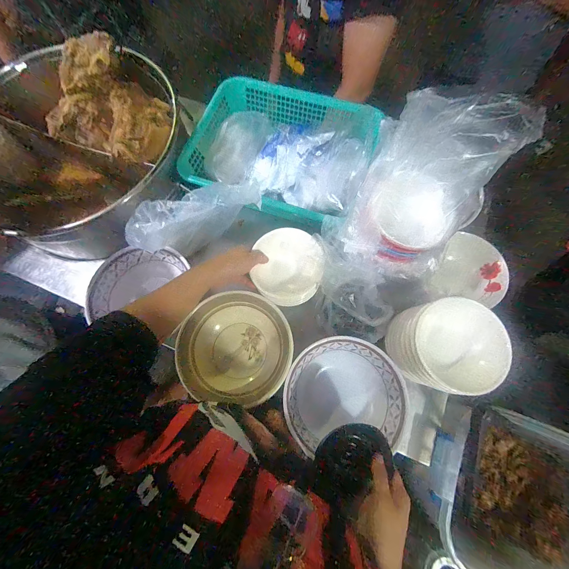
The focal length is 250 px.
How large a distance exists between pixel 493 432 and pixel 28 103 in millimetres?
1262

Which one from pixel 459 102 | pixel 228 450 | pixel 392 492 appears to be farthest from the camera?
pixel 392 492

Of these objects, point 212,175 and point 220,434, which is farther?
point 212,175

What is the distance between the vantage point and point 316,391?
45.6 cm

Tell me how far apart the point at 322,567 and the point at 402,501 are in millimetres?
177

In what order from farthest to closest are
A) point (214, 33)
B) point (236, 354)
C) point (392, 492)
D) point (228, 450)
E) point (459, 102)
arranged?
1. point (214, 33)
2. point (236, 354)
3. point (392, 492)
4. point (459, 102)
5. point (228, 450)

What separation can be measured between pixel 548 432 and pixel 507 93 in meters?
0.634

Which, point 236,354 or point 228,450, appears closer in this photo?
point 228,450

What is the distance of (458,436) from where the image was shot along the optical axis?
1.318 feet

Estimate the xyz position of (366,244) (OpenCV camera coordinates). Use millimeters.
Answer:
(124, -60, 379)

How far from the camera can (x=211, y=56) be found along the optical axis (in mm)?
810

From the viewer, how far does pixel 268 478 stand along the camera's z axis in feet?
0.826

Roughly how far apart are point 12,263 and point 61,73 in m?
0.391

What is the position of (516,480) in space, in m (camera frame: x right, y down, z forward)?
(0.476, 0.403, 0.516)

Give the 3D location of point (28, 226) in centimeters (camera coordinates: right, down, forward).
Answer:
(-46.5, -10.6, 45.7)

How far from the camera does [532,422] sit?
534 millimetres

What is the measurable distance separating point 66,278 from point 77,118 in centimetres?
32.5

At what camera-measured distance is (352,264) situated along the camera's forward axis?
42.7 cm

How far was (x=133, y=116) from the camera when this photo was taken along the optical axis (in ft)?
1.569

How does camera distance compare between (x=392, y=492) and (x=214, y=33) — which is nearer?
(x=392, y=492)

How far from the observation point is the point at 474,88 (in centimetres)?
26.9

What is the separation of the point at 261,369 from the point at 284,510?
244 mm

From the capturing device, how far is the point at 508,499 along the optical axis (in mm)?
509
